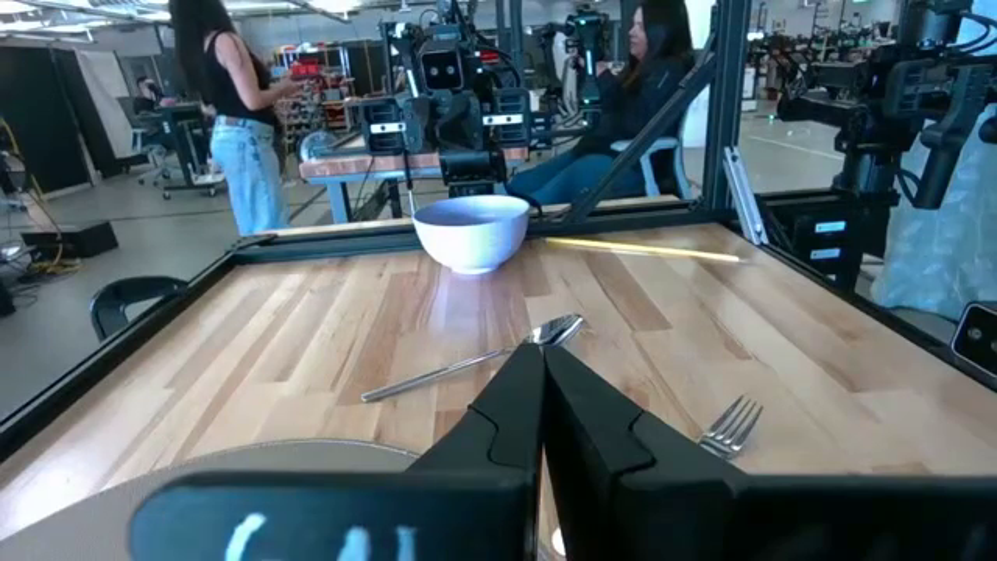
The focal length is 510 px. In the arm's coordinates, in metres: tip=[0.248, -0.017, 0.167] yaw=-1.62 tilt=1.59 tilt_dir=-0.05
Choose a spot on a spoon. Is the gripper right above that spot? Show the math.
Spoon: at (477, 362)
Going straight down, the gripper lands: below the image
Error right in the image ≈ -0.046 m
Error up in the image ≈ 0.304 m
Image right, in the arm's axes = (cos(yaw), sin(yaw)) = (cos(-1.62), sin(-1.62)) = (-0.049, -0.999)
Image up, in the arm's axes = (-sin(yaw), cos(yaw)) = (0.999, -0.049)
Move = error right · image right + error up · image up = -0.046 · (-0.049, -0.999) + 0.304 · (0.999, -0.049) = (0.306, 0.031) m
Goal = tip + move = (0.248, -0.017) + (0.306, 0.031) = (0.554, 0.014) m
Distance to move = √(0.306² + 0.031²) = 0.308 m
Lined up (within 0.02 m)? 0.308 ≥ 0.02, so no
